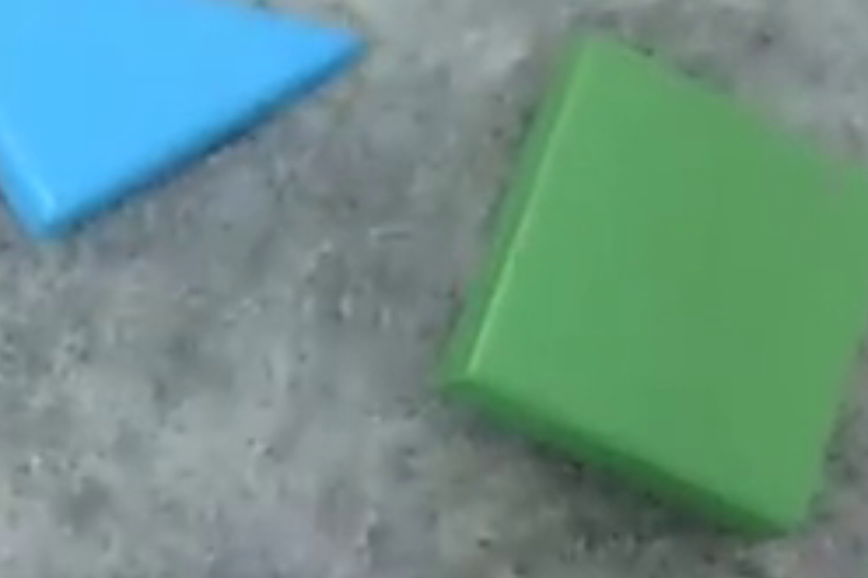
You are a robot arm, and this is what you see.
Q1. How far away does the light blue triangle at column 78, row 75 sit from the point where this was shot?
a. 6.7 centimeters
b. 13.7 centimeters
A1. b

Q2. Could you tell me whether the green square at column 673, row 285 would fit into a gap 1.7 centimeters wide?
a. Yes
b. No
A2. b

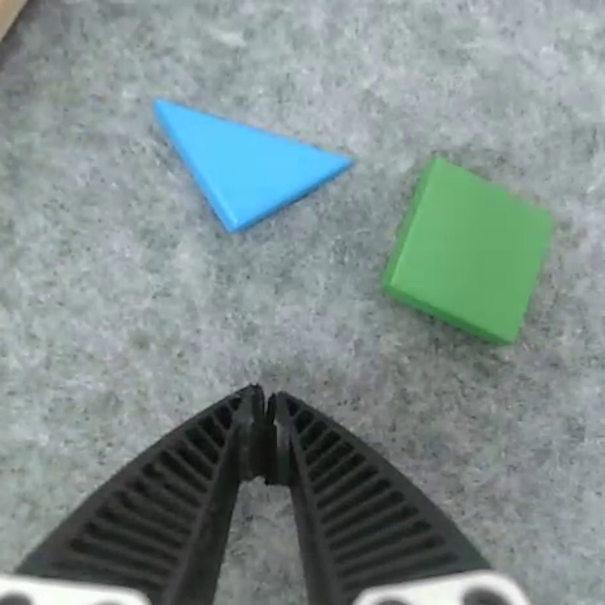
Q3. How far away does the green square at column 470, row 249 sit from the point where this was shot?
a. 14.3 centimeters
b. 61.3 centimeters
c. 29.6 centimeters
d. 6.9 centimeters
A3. a

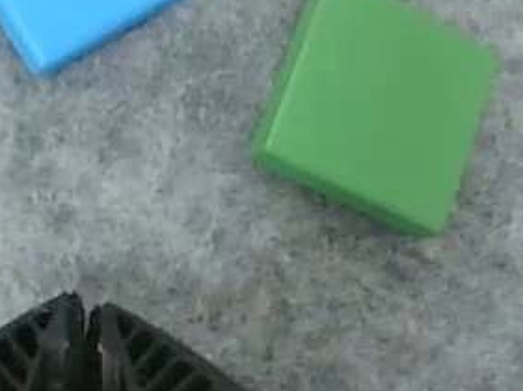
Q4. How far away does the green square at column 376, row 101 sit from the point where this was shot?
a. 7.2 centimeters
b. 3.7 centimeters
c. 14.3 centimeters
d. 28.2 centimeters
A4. c

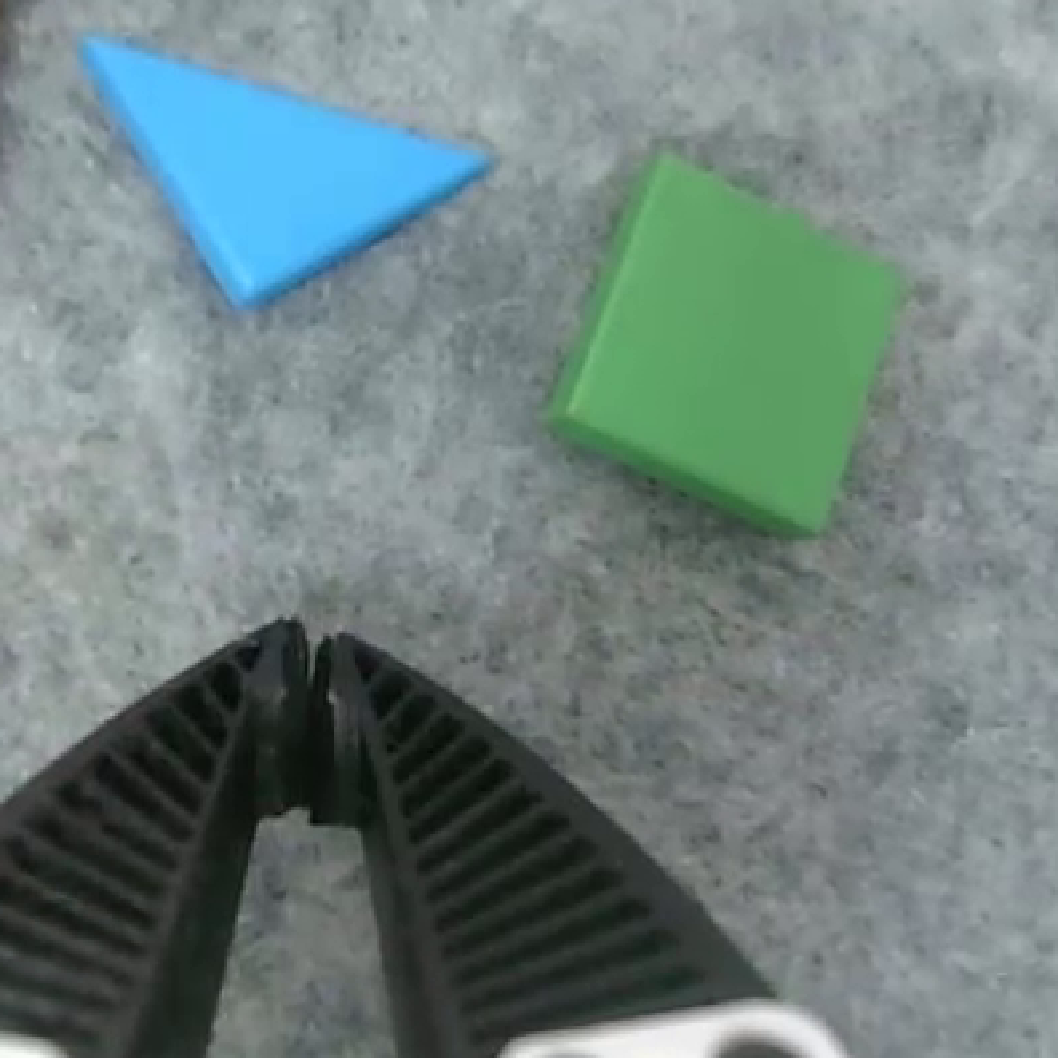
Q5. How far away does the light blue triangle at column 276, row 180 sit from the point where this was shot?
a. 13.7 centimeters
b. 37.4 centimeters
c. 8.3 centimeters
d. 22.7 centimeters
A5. a

